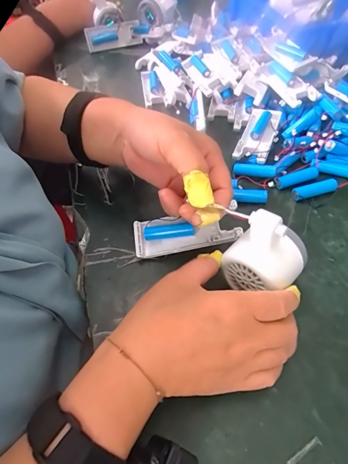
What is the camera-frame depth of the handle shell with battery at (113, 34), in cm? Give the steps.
Edge pixels: (87, 45), (141, 36)
Actual size parallel to the image plane ≈ 10.8 cm
Apparent size = √((141 − 87)² + (45 − 36)²) = 55 px
Focal length ≈ 320 px
Distance = focal length × actual size / apparent size = 320 × 10.8 / 55 = 62.8 cm
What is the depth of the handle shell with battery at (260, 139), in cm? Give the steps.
Edge pixels: (259, 108), (238, 160)
Actual size parallel to the image plane ≈ 7.3 cm
Apparent size = √((259 − 238)² + (160 − 108)²) = 56 px
Distance = focal length × actual size / apparent size = 320 × 7.3 / 56 = 41.7 cm
